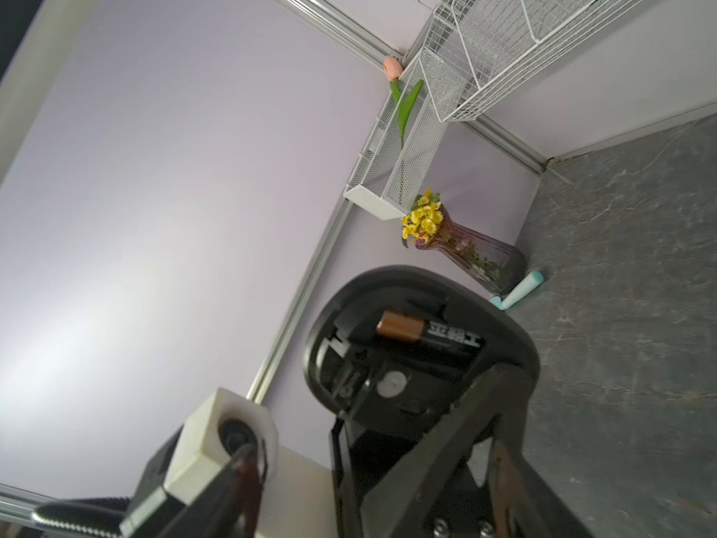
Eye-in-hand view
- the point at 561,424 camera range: 48.5 cm
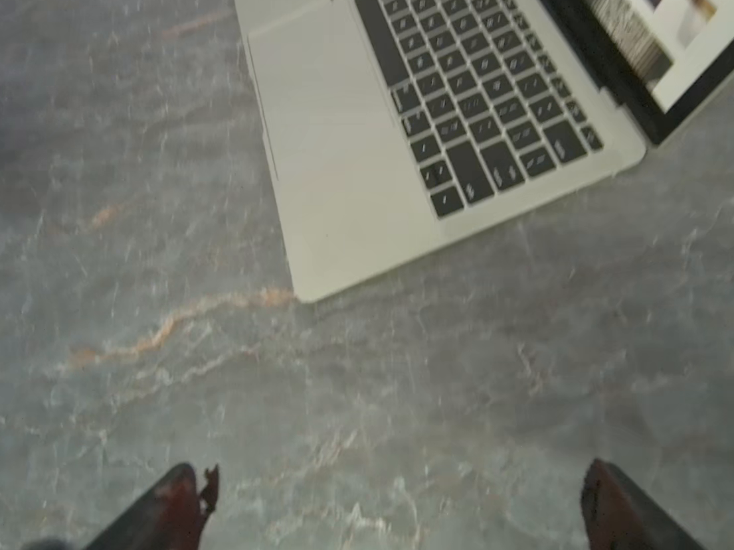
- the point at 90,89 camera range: 40.4 cm
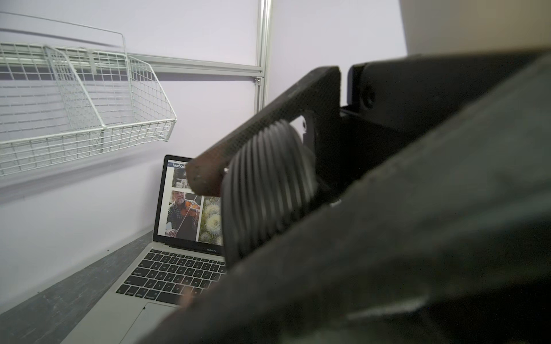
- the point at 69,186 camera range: 39.4 cm
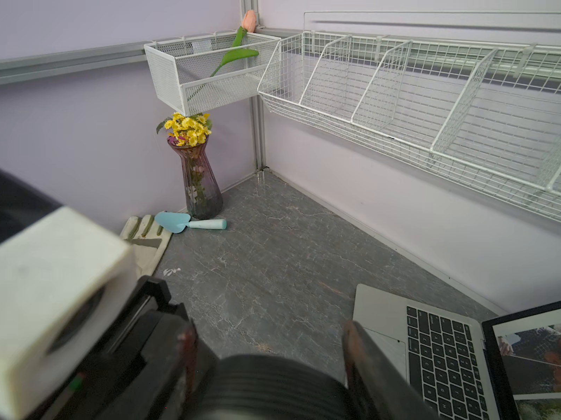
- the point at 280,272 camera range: 53.5 cm
